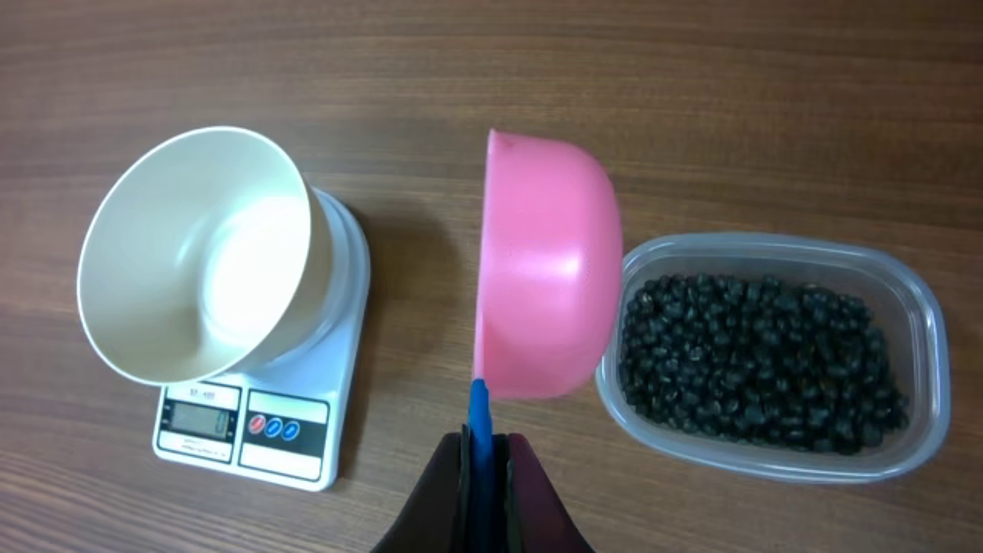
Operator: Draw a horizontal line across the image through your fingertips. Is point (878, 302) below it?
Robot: No.
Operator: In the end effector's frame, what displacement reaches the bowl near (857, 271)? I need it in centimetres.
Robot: Right by 19.2 cm, down by 3.3 cm, forward by 16.4 cm.
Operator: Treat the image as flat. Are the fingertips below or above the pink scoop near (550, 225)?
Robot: Below.
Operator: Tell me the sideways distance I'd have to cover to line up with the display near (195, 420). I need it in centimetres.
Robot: Left by 21.8 cm.
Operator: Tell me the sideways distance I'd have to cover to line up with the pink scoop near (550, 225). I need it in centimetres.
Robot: Right by 1.4 cm.
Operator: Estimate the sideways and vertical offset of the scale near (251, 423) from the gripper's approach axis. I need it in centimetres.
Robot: Left by 17.1 cm, down by 17.5 cm.
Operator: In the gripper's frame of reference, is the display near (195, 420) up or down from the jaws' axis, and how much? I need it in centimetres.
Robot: Down by 18.0 cm.
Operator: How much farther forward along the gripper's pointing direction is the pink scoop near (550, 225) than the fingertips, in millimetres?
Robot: 30 mm.
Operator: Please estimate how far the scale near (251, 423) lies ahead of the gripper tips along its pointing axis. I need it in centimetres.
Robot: 20.8 cm.
